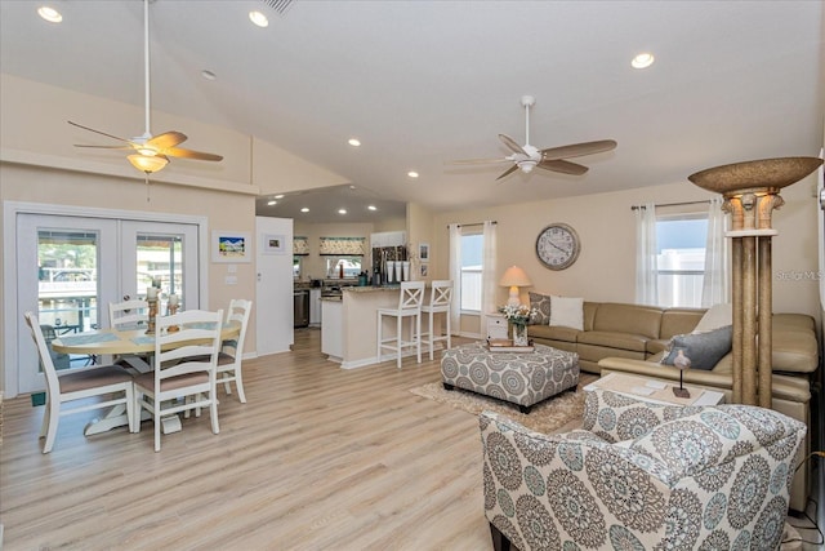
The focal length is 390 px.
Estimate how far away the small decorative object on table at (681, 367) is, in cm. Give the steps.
Edge pixels: (681, 348), (681, 397)
Real size ≈ 28.3 cm
Size in pixels = 397 - 348 = 49 px
Depth = focal length * real size / size in pixels = 390 * 28.3 / 49 = 225.2 cm
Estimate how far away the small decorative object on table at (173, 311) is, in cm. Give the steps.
Edge pixels: (173, 293), (172, 332)
Real size ≈ 36.0 cm
Size in pixels = sqrt((173 - 172)^2 + (332 - 293)^2) = 39 px
Depth = focal length * real size / size in pixels = 390 * 36.0 / 39 = 360.0 cm
